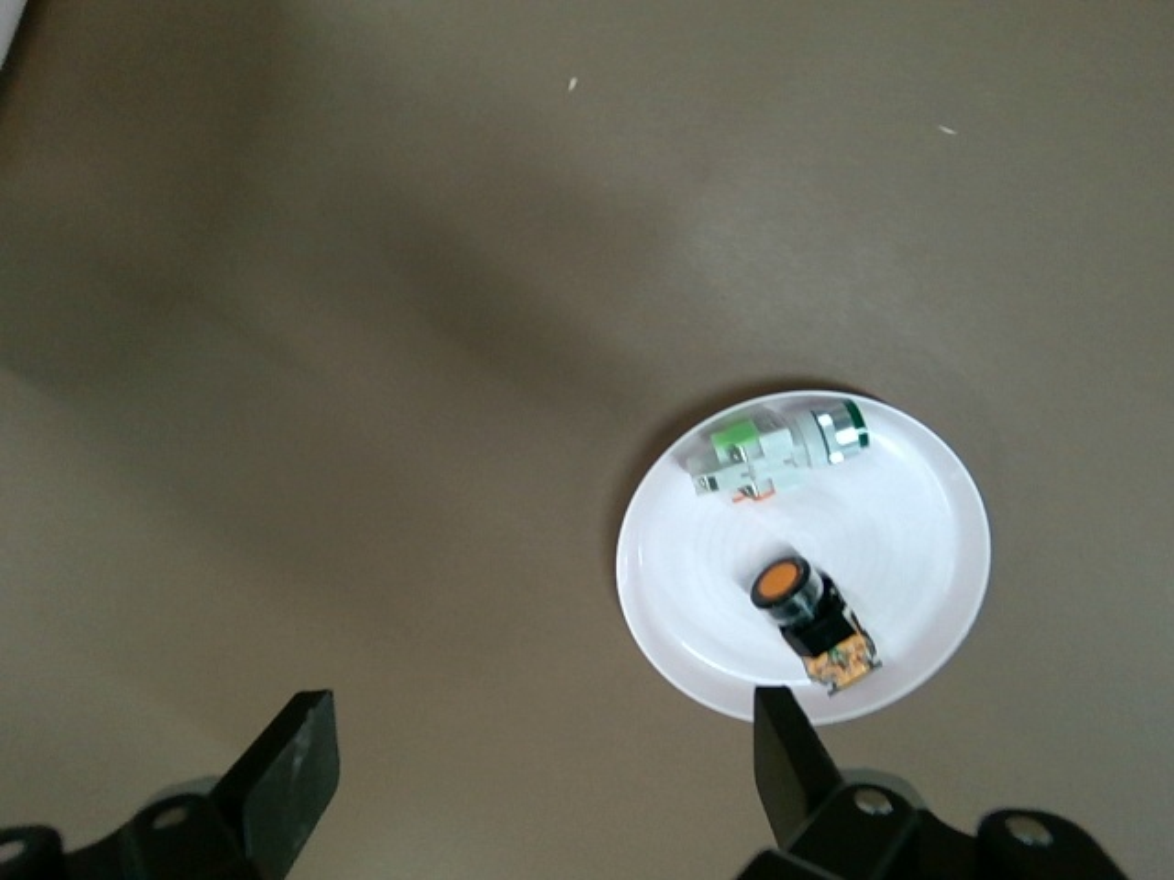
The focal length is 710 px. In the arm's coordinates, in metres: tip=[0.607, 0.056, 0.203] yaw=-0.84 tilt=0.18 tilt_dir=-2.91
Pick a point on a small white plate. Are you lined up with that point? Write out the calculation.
Small white plate: pixel (890, 521)
Spot straight below the gripper: (601, 450)
Offset right in the image ≈ 0.148 m
Offset up in the image ≈ -0.036 m
Image right, in the arm's axes = (cos(yaw), sin(yaw)) = (cos(-0.84), sin(-0.84)) = (0.667, -0.745)
Image up, in the arm's axes = (-sin(yaw), cos(yaw)) = (0.745, 0.667)
Move = offset right × image right + offset up × image up = 0.148 × (0.667, -0.745) + (-0.036) × (0.745, 0.667) = (0.072, -0.134) m
Target = tip + move = (0.607, 0.056) + (0.072, -0.134) = (0.679, -0.078) m
Distance to move = √(0.072² + (-0.134)²) = 0.152 m
Lined up (within 0.02 m)? 0.152 ≥ 0.02, so no
